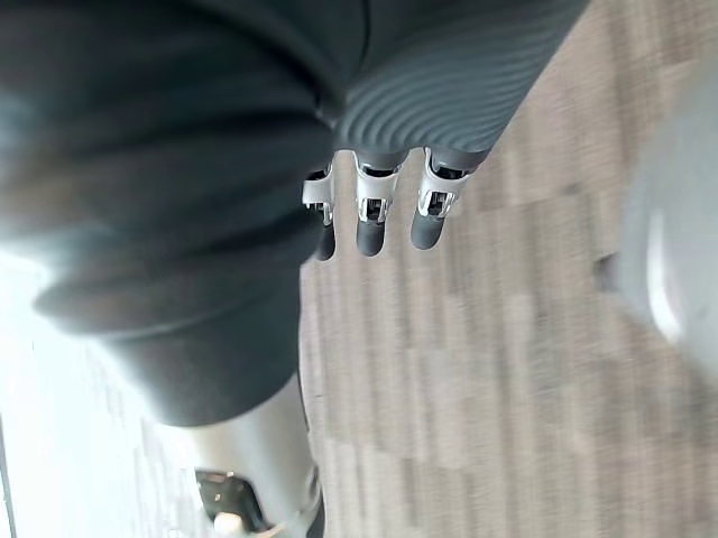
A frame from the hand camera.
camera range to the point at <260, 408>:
2.6 in
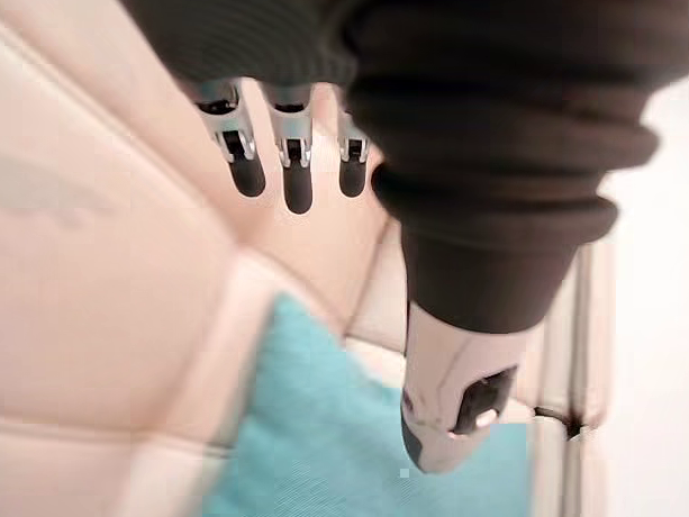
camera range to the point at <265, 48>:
2.7 in
